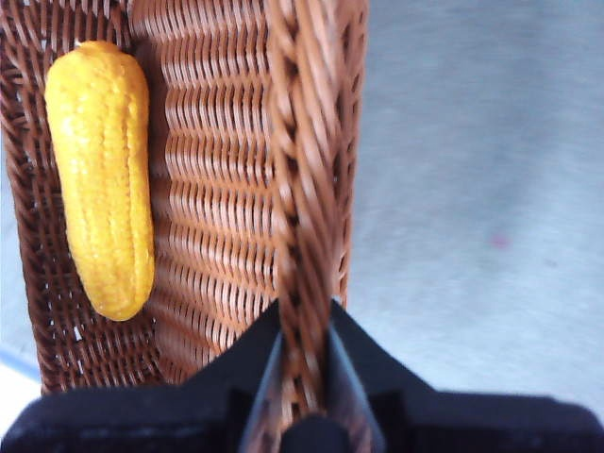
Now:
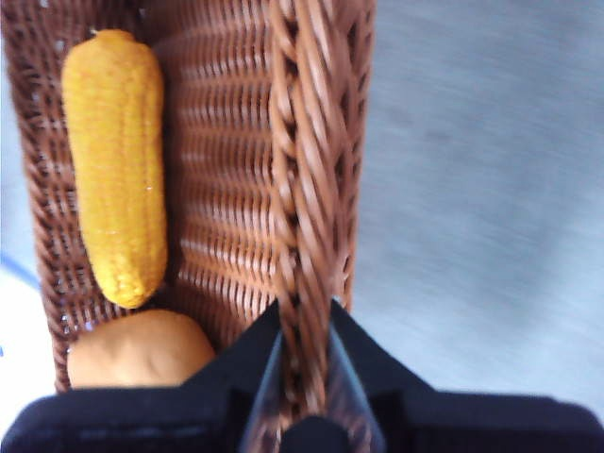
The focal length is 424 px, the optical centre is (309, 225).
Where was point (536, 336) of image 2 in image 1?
[376, 314]
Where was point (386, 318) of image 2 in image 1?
hidden
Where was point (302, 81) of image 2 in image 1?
moved
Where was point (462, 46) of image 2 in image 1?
hidden
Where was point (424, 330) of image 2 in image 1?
hidden
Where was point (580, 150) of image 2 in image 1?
[384, 178]
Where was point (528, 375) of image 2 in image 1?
hidden
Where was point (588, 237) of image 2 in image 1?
[398, 238]
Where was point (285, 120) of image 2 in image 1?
moved
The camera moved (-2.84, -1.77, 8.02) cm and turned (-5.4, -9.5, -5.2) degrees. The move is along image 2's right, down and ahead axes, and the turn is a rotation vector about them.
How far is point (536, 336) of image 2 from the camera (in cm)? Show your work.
Match in image 1: (376, 314)
Lens distortion: small
Corrected for the turn = (376, 314) rotated by (5.4, 9.5, 5.2) degrees = (442, 285)
Shift in x = 442 - 536 = -94 px
Pixels from centre = 442 - 309 = 133 px
Depth = (focal length * move right - pixels from centre * move ahead) / shift = (424 * (-2.84) - 133 * 8.02) / (-94) = (-1204.16 - 1066.66) / (-94) = -2270.82 / (-94) = 24.2 cm
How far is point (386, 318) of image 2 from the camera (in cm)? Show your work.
Match in image 1: hidden, so can't triangulate
Depth ~ 27.8 cm
